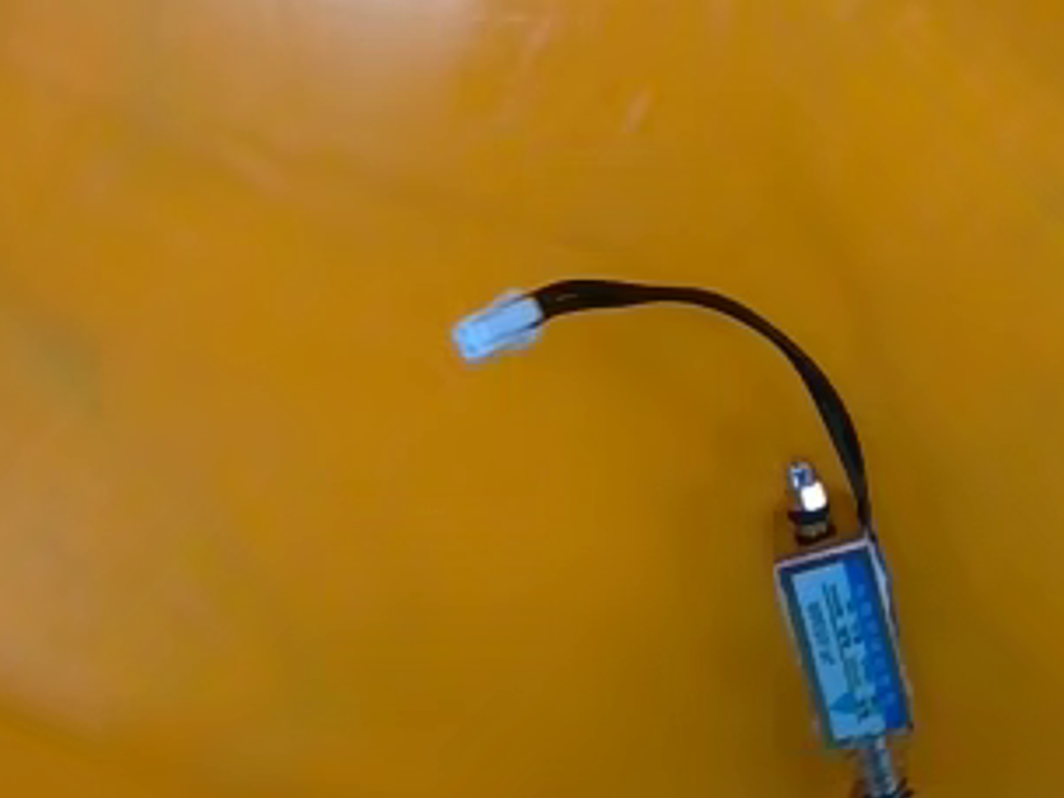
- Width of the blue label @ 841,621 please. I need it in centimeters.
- 1.3 centimeters
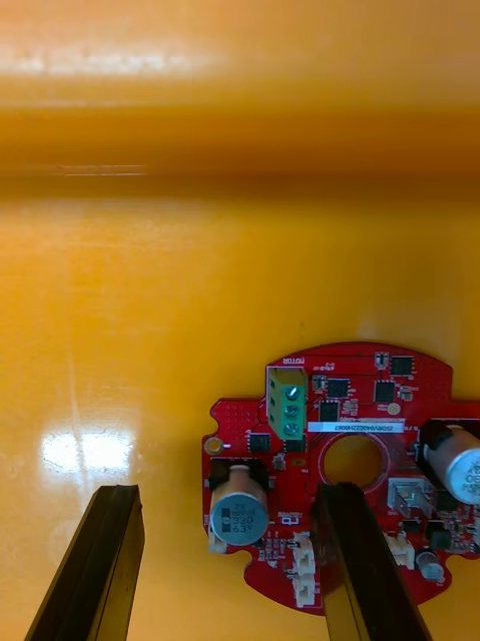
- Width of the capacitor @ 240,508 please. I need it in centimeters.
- 1.5 centimeters
